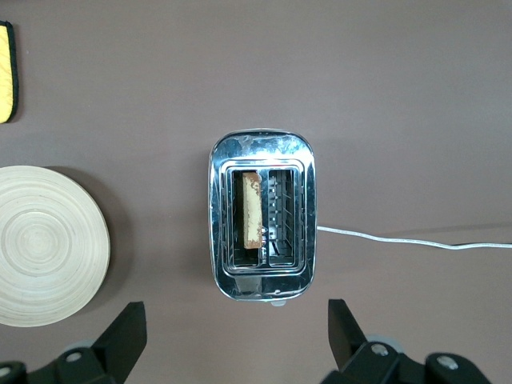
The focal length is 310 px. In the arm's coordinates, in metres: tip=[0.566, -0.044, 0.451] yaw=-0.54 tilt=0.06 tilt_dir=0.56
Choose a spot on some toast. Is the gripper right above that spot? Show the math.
Toast: at (253, 209)
Going straight down, the gripper lands at: (243, 221)
Error right in the image ≈ 0.015 m
Error up in the image ≈ 0.018 m
Image right, in the arm's axes = (cos(yaw), sin(yaw)) = (cos(-0.54), sin(-0.54)) = (0.858, -0.514)
Image up, in the arm's axes = (-sin(yaw), cos(yaw)) = (0.514, 0.858)
Move = error right × image right + error up × image up = 0.015 × (0.858, -0.514) + 0.018 × (0.514, 0.858) = (0.022, 0.008) m
New position = tip + move = (0.566, -0.044) + (0.022, 0.008) = (0.588, -0.036) m
Distance to move = √(0.022² + 0.008²) = 0.023 m
Lined up (within 0.02 m)? 0.023 ≥ 0.02, so no
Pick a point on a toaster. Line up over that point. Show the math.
Toaster: at (262, 283)
Going straight down, the gripper lands at: (243, 221)
Error right in the image ≈ 0.027 m
Error up in the image ≈ -0.091 m
Image right, in the arm's axes = (cos(yaw), sin(yaw)) = (cos(-0.54), sin(-0.54)) = (0.858, -0.514)
Image up, in the arm's axes = (-sin(yaw), cos(yaw)) = (0.514, 0.858)
Move = error right × image right + error up × image up = 0.027 × (0.858, -0.514) + (-0.091) × (0.514, 0.858) = (-0.024, -0.092) m
New position = tip + move = (0.566, -0.044) + (-0.024, -0.092) = (0.542, -0.136) m
Distance to move = √((-0.024)² + (-0.092)²) = 0.095 m
Lined up before the move (within 0.02 m)? 0.095 ≥ 0.02, so no
